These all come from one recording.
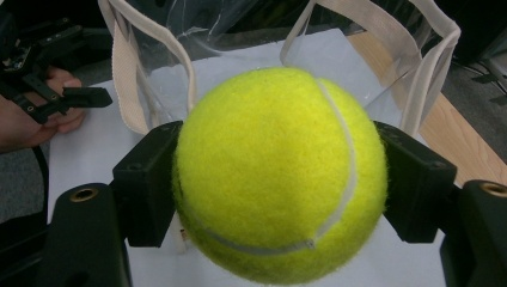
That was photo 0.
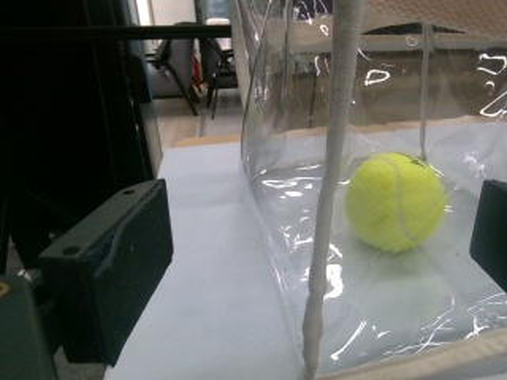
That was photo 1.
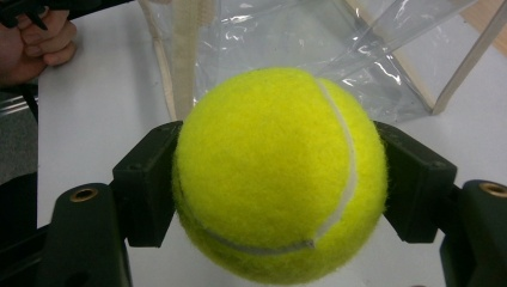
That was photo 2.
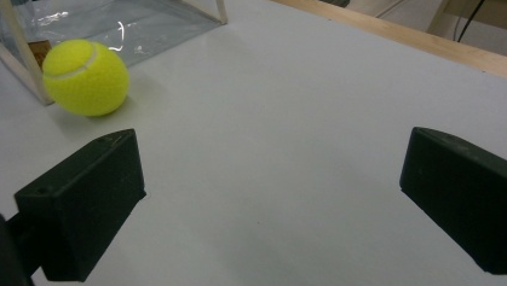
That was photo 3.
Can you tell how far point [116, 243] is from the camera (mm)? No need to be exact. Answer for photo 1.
~73 mm.
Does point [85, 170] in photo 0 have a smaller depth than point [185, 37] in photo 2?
Nope.
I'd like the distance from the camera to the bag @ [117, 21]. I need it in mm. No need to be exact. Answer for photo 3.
~389 mm.
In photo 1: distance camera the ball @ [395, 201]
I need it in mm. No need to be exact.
~216 mm.
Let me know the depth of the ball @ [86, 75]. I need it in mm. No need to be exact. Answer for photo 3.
~211 mm.
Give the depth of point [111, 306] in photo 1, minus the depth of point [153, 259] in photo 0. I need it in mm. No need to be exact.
-219 mm.
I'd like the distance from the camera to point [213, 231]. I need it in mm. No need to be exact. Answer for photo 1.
~273 mm.
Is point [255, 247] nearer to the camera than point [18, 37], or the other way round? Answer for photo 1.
Point [255, 247].
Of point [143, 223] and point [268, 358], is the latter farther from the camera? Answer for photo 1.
Yep.
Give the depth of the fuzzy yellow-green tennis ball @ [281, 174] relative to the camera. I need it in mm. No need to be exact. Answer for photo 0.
~65 mm.
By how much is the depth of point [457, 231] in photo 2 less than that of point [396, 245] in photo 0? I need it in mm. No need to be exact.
228 mm.
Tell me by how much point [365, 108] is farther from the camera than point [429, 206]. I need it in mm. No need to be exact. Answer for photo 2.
~188 mm.
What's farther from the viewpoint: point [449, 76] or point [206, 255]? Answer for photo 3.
Point [449, 76].
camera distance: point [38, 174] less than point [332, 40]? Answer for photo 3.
Yep.
